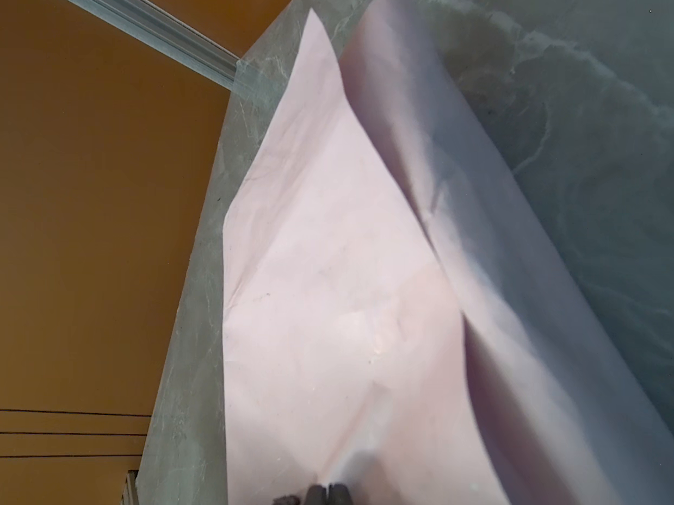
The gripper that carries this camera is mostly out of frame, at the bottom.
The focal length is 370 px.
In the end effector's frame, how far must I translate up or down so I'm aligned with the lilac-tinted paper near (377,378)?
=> Up: 1.0 in
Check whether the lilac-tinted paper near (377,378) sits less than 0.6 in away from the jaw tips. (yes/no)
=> No
